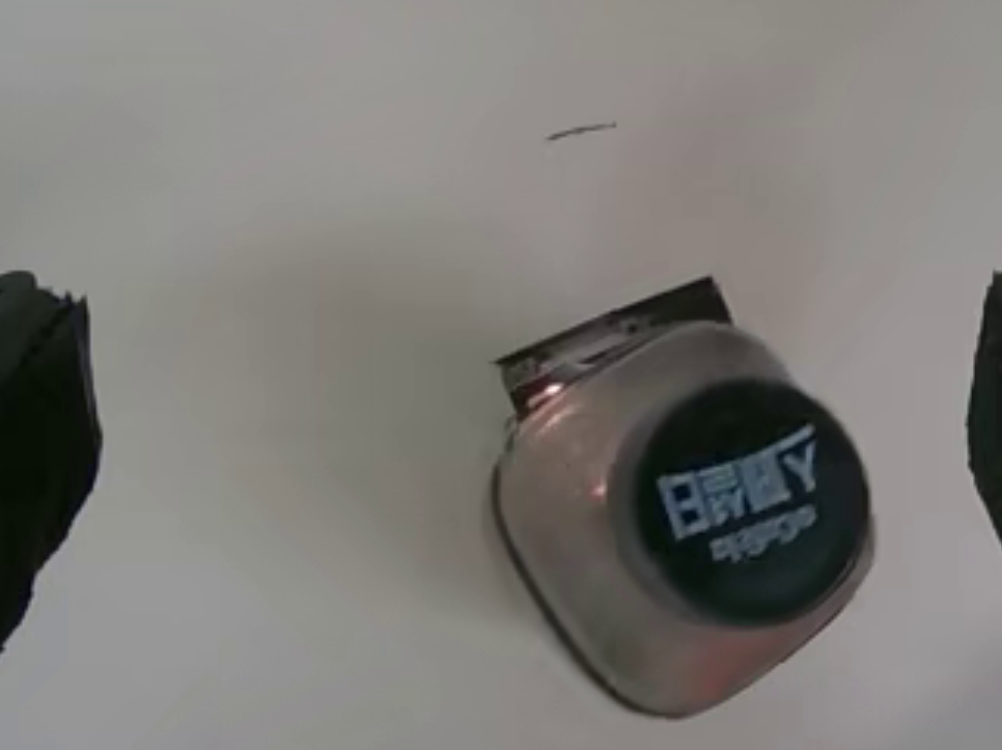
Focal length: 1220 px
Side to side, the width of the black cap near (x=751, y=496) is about 1.4 inches.
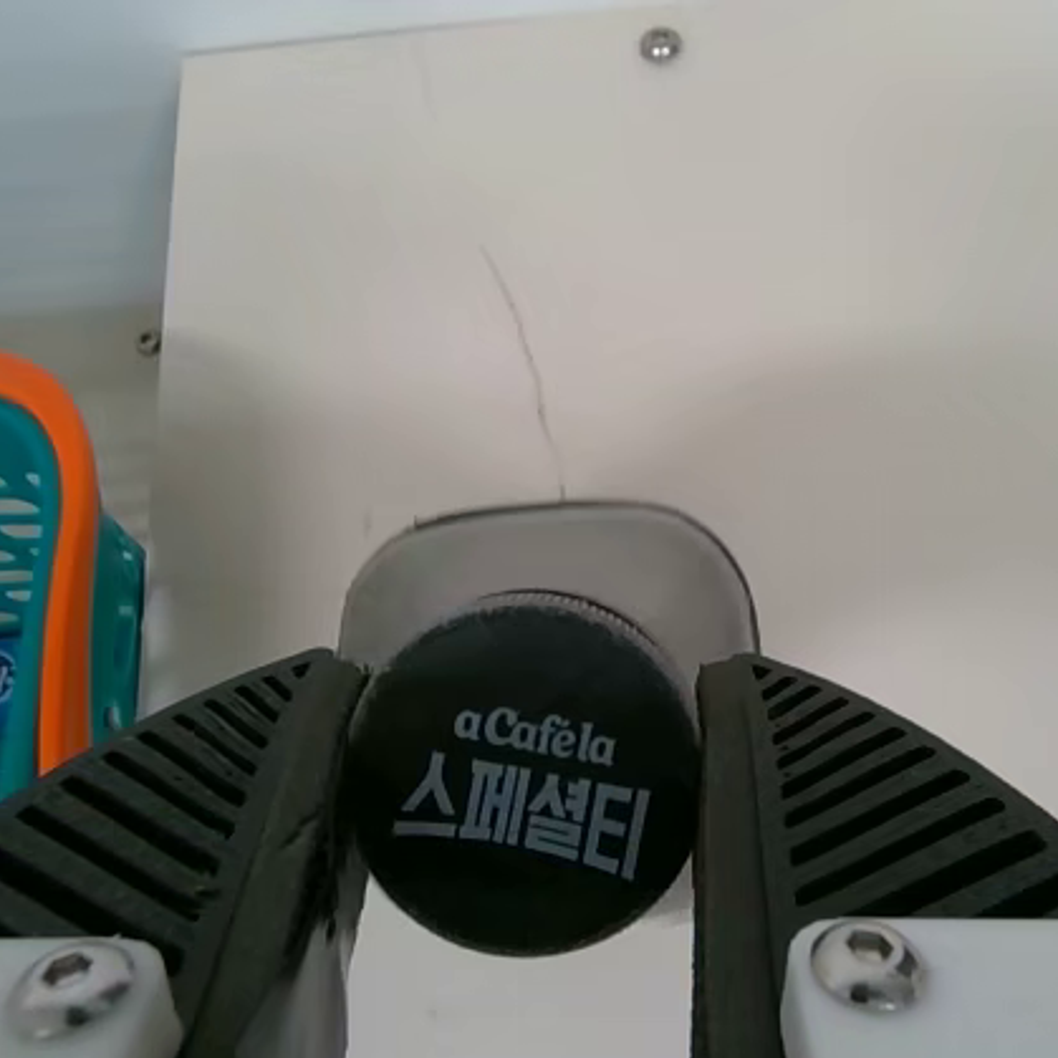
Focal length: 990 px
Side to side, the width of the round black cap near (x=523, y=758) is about 1.5 inches.
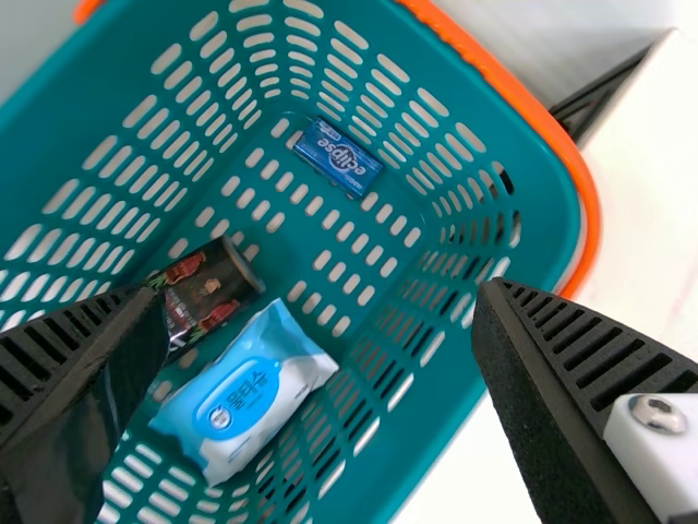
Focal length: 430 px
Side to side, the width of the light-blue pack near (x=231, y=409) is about 3.0 inches.
